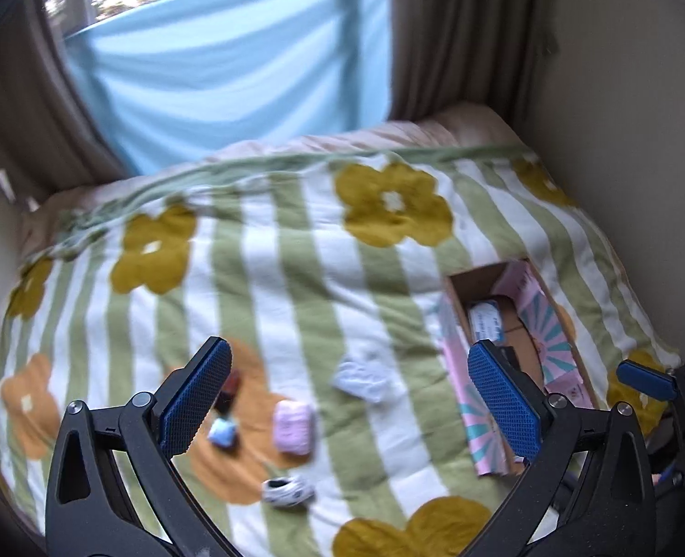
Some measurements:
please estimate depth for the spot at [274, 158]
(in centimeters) It's 64.4 cm away.
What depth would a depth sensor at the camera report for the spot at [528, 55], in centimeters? 57.9 cm, roughly.
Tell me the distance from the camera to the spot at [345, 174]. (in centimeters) It's roughly 62.4 cm from the lens.
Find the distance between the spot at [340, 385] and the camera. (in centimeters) It's roughly 41.6 cm from the lens.
